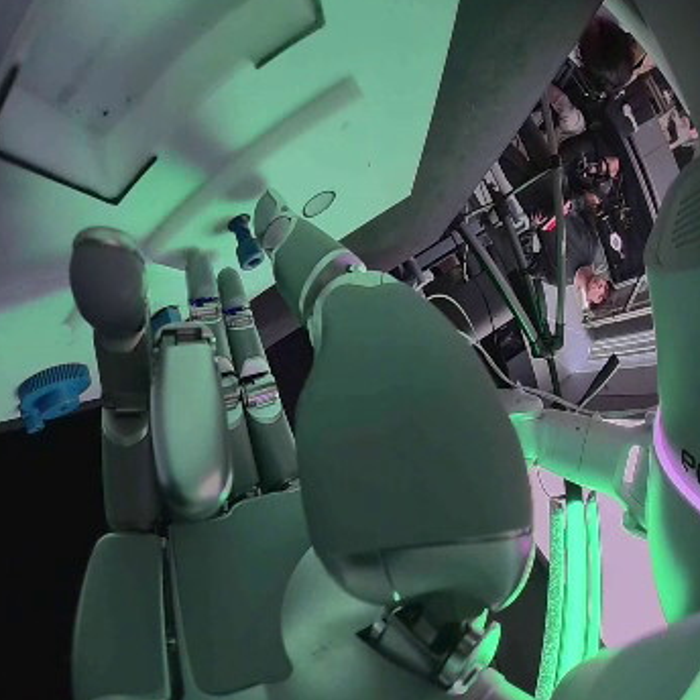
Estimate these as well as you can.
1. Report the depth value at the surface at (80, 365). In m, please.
Roughly 0.139 m.
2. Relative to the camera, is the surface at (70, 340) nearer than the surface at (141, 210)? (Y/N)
N.
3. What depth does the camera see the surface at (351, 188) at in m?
Roughly 0.168 m.
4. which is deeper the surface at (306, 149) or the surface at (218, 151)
The surface at (306, 149).
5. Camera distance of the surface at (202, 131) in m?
Roughly 0.069 m.
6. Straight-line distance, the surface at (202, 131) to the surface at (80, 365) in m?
Roughly 0.182 m.
